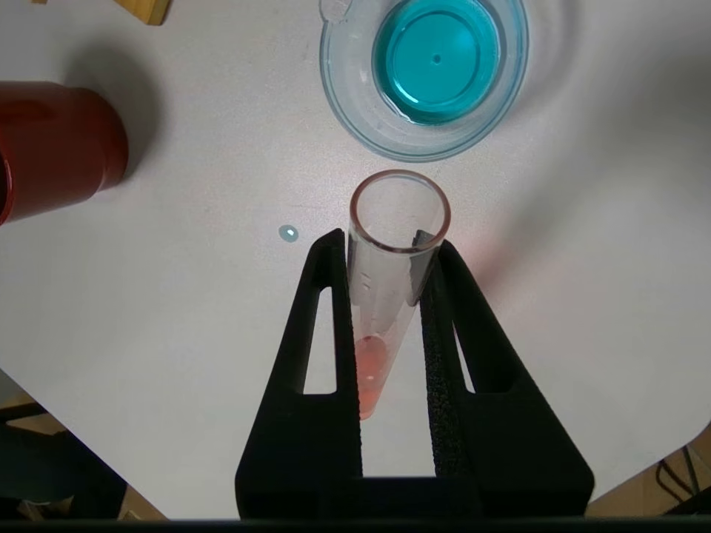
> Measured from the camera, is the dish at (347, 111) farther than the red tube at (392, 296)? Reply YES or NO.
YES
> Tell me which of the surface at (154, 287) and the surface at (566, 192) sits nearer to the lens.
surface at (566, 192)
> What's the distance from my viewpoint to the red cup at (13, 151)? (in meters) Round it.
0.24
> Please compute the straight-line distance between the red tube at (392, 296) and the dish at (347, 111). (in meters) Round it.
0.14
> Please report the distance between the lens and the surface at (554, 187). (in meters) Round it.
0.24
> What depth would a depth sensor at the camera report for the surface at (283, 26)? (in meters) Round it.
0.26
> Distance of the surface at (555, 351) from camera < 0.2 metres? Reply YES or NO.
NO
> Could you tell me how far apart the red cup at (13, 151) and the surface at (283, 26) really are? (in meters) Round it.
0.16
